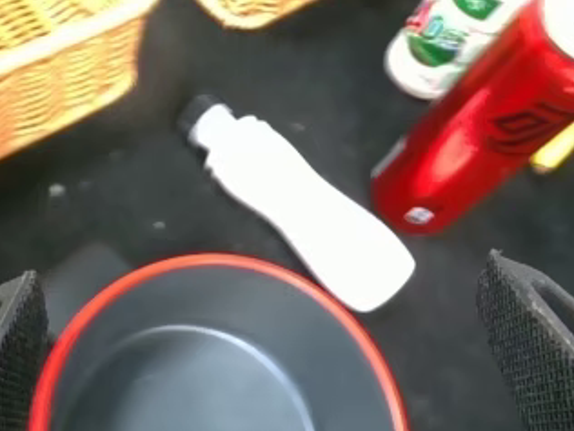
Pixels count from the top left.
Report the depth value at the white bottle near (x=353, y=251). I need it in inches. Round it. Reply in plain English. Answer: Looking through the camera, the white bottle near (x=353, y=251) is about 12 inches away.
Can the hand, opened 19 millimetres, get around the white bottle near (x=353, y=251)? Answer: no
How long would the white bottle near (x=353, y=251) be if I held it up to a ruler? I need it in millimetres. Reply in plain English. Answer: End to end, the white bottle near (x=353, y=251) spans about 146 millimetres.
